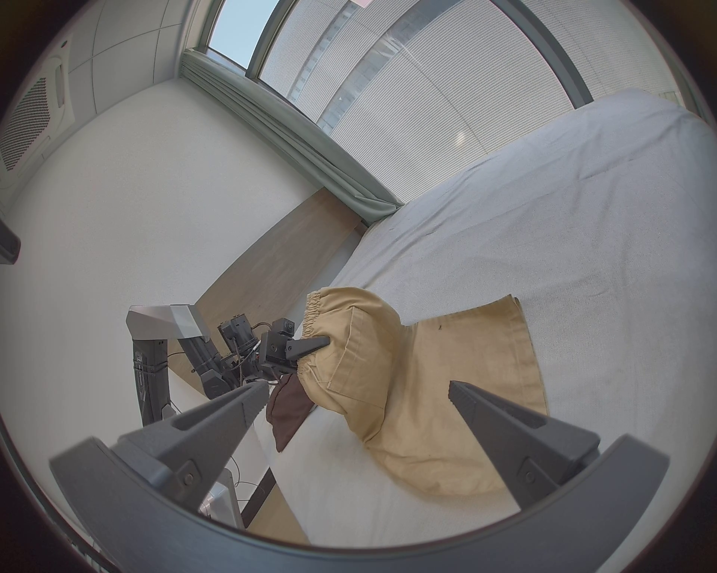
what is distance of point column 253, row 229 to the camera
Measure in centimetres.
103.6 centimetres.

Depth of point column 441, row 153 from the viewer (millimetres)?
979 millimetres.

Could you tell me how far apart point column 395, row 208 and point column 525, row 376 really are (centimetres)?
124.9 centimetres.

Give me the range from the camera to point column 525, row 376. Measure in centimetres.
17.2 centimetres.

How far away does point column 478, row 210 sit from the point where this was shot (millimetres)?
492 millimetres.

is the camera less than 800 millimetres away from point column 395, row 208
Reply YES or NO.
NO.

